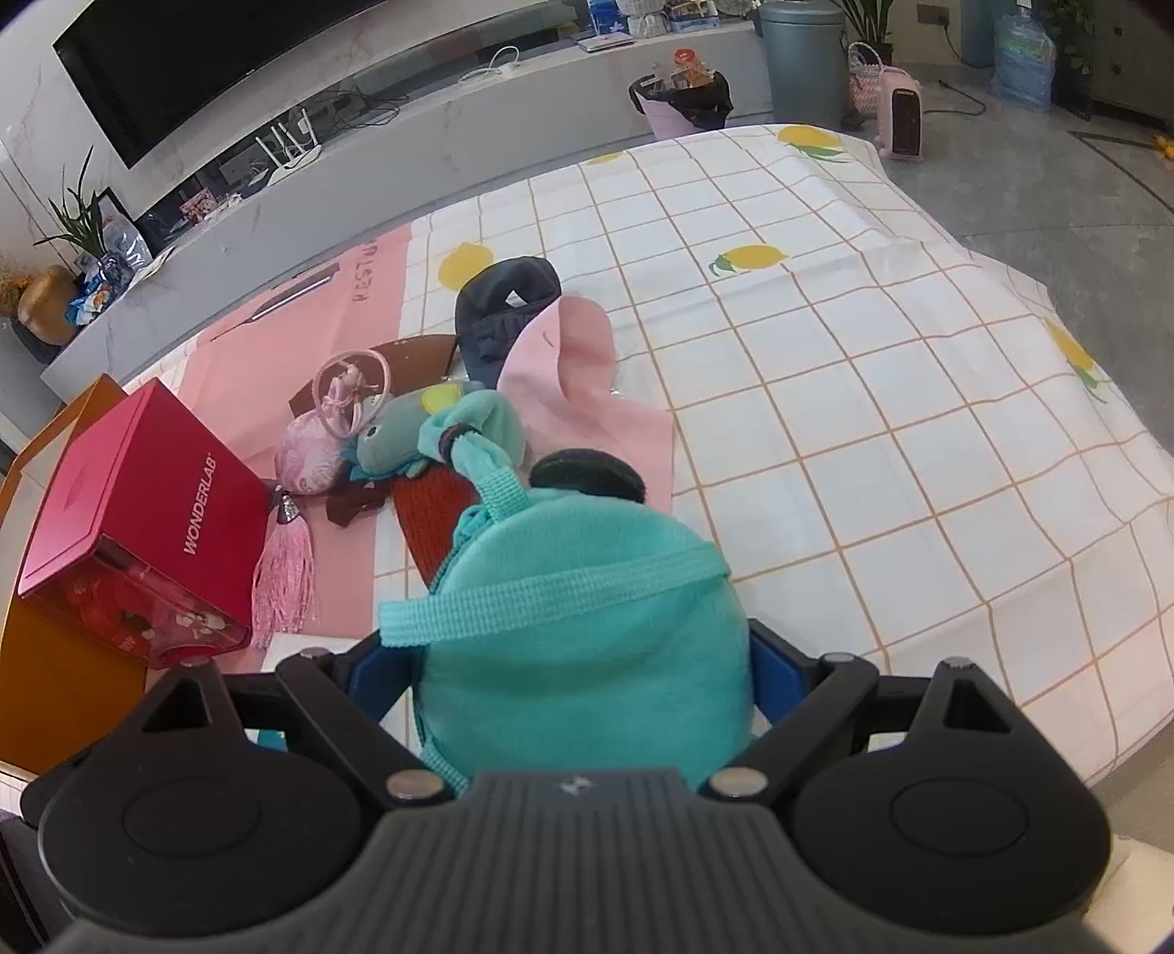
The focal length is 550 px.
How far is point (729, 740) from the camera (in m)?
0.102
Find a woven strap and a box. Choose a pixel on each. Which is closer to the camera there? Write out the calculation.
Woven strap: pixel (536, 601), depth ≈ 10.2 cm
Box: pixel (148, 538), depth ≈ 20.6 cm
Compare the depths: 10.2 < 20.6
Answer: woven strap
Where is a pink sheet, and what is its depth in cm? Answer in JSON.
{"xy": [246, 369], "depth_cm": 41.9}
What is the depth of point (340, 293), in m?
0.432
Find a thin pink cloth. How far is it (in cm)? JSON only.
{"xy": [560, 365], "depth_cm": 24.9}
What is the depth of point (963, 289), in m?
0.253
